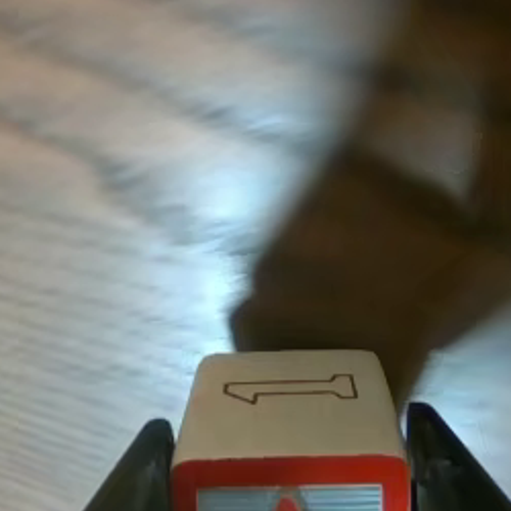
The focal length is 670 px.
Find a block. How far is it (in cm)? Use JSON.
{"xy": [291, 477], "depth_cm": 7.9}
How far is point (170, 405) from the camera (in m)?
0.127
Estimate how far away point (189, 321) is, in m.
0.117
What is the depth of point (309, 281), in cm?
10.6
